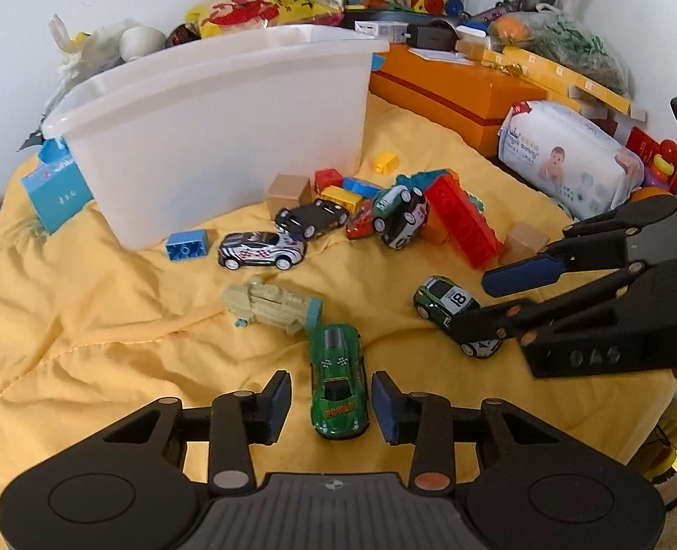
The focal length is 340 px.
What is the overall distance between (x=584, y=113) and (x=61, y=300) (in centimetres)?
61.9

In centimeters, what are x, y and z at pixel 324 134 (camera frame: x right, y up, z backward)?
(-1.1, 12.0, -27.2)

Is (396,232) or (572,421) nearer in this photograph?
(572,421)

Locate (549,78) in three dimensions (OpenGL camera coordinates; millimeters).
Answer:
(291, 280, -347)

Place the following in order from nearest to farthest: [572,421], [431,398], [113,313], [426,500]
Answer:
[426,500]
[431,398]
[572,421]
[113,313]

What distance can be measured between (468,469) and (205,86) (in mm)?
272

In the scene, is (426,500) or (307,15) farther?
(307,15)

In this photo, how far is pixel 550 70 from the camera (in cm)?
34.2

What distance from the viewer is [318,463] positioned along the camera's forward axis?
0.14 meters

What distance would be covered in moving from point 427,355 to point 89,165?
0.840 ft

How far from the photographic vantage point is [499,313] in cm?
15.1

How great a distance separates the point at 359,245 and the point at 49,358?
9.79 inches

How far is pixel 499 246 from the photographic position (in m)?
0.23

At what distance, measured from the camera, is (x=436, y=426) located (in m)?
0.08

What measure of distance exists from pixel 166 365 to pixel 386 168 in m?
0.26

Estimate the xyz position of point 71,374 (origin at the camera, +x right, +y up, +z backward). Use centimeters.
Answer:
(-17.8, -6.2, -16.8)

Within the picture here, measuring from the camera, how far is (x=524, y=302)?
14.2 centimetres

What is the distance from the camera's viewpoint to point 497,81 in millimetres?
330

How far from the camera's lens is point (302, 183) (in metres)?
0.27

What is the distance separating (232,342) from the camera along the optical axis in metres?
0.20

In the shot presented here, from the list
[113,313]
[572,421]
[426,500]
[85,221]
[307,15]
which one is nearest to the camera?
[426,500]

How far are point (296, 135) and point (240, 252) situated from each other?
0.351 feet

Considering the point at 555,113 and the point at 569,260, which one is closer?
the point at 569,260
